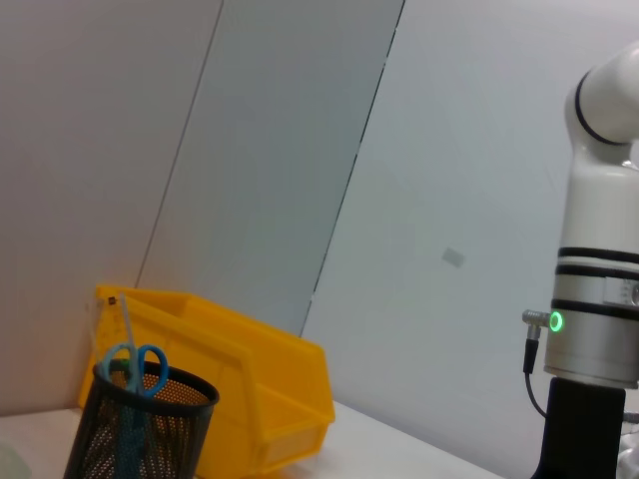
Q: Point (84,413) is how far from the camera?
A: 371 mm
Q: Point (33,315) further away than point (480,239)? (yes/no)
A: no
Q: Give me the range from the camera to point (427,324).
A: 911 mm
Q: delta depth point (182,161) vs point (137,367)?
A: 225 mm
